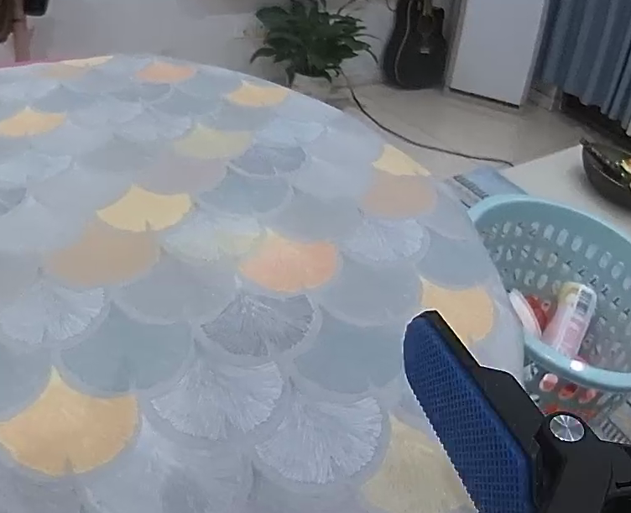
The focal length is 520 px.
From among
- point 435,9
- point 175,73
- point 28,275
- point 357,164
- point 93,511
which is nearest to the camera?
point 93,511

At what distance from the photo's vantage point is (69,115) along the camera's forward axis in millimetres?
366

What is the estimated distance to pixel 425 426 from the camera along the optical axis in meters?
0.219

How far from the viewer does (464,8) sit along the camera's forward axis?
249.8cm

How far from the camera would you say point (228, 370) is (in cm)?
22.3

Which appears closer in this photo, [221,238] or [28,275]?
[28,275]

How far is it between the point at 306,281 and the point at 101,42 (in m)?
1.823

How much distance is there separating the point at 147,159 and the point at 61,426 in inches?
8.24

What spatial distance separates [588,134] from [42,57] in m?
2.860

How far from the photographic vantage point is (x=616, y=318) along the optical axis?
0.543 meters

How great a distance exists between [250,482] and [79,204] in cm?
19.7

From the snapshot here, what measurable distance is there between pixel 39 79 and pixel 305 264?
0.323 metres

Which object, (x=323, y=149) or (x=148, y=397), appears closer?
(x=148, y=397)

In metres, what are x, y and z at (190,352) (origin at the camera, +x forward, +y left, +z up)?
(0.226, 0.055, -0.044)

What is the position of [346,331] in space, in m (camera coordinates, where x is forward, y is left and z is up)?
(0.254, -0.016, -0.037)

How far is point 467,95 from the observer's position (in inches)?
110.76

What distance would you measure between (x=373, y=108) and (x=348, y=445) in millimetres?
2391

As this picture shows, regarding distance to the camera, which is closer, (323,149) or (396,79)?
(323,149)

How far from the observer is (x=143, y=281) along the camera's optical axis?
0.253 metres

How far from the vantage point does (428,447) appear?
211 mm

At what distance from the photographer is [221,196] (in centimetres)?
32.0

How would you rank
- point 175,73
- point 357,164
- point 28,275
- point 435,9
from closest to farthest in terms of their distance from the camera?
point 28,275 → point 357,164 → point 175,73 → point 435,9

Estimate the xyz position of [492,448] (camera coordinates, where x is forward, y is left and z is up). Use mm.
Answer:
(82, -32, -34)
